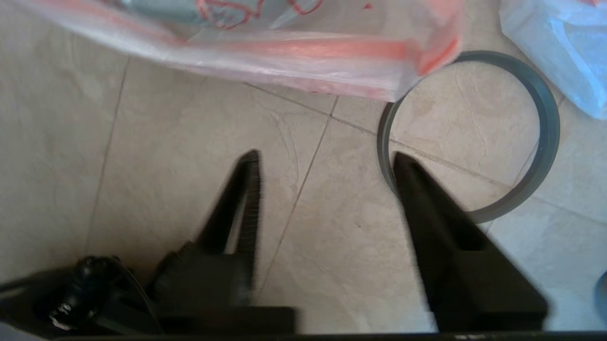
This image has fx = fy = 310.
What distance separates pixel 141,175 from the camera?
48.7 centimetres
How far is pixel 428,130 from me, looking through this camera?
45.2 centimetres
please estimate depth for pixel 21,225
51.2 centimetres
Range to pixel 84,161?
48.4 centimetres
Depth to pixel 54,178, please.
49.1 centimetres
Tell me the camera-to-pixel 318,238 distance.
50.3 centimetres
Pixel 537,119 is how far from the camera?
43.9 centimetres
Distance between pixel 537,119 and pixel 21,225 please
84.5 centimetres
